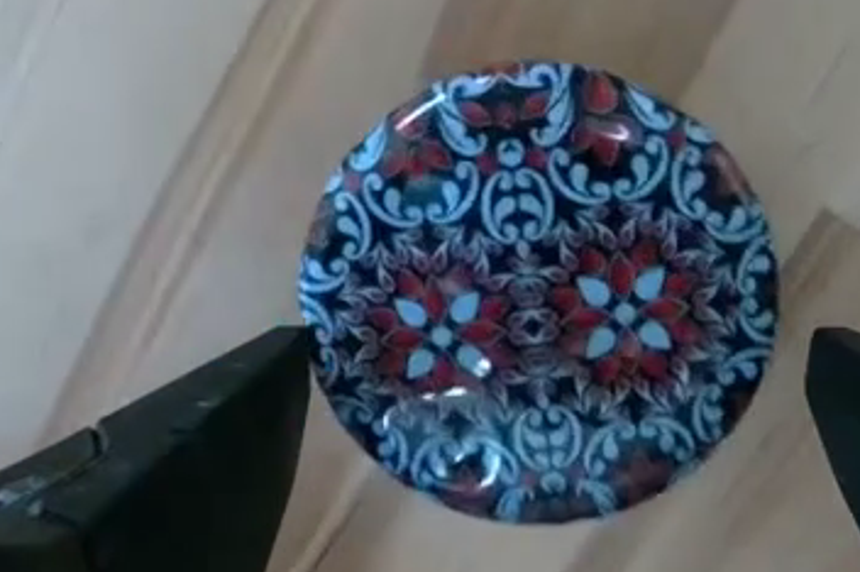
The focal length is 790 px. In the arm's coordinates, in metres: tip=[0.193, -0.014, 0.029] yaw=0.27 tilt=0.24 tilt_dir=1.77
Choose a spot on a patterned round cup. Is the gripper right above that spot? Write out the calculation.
Patterned round cup: at (538, 292)
Where the gripper would land: (560, 377)
Gap right in the picture ≈ -0.003 m
Gap up in the picture ≈ 0.013 m
Picture right, in the arm's axes = (cos(yaw), sin(yaw)) = (cos(0.27), sin(0.27)) = (0.964, 0.267)
Picture up, in the arm's axes = (-sin(yaw), cos(yaw)) = (-0.267, 0.964)
Move = gap right × picture right + gap up × picture up = -0.003 × (0.964, 0.267) + 0.013 × (-0.267, 0.964) = (-0.006, 0.012) m
Goal = tip + move = (0.193, -0.014) + (-0.006, 0.012) = (0.187, -0.002) m
Distance to move = √((-0.006)² + 0.012²) = 0.013 m
Lined up (within 0.02 m)? 0.013 < 0.02, so yes
